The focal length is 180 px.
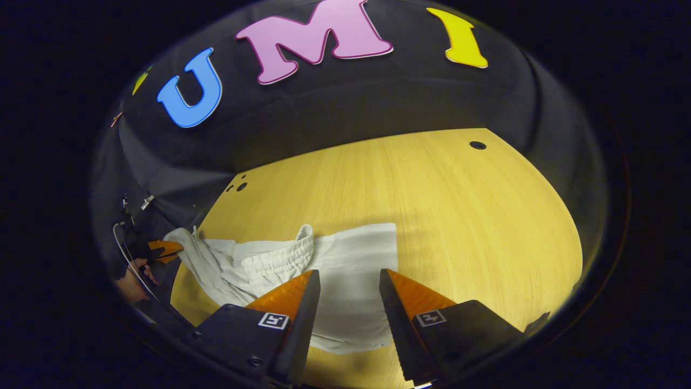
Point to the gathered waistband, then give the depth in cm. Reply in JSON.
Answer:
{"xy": [286, 256], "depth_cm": 24.9}

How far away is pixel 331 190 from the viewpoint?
1.465 feet

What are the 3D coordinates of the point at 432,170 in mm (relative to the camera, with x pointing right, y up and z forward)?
(215, 79, 392)

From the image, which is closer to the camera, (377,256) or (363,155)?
(377,256)

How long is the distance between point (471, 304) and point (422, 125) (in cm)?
59.0

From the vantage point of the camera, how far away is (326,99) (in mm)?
387

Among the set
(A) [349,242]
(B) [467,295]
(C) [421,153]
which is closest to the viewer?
(B) [467,295]

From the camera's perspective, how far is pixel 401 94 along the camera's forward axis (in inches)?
15.34

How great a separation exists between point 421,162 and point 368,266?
0.339m

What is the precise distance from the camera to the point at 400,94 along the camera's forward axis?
0.388 metres

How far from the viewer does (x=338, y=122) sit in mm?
466

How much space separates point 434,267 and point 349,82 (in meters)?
0.494

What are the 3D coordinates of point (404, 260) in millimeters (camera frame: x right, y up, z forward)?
(94, -114, 254)

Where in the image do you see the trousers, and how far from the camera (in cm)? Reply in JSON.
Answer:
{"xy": [351, 270], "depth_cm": 24.7}

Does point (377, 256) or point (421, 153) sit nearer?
point (377, 256)

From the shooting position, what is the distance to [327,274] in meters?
0.251

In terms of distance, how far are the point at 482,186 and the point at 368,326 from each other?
38.4 cm

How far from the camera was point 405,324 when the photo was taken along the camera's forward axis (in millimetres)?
64

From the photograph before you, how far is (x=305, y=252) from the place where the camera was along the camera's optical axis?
0.846 ft
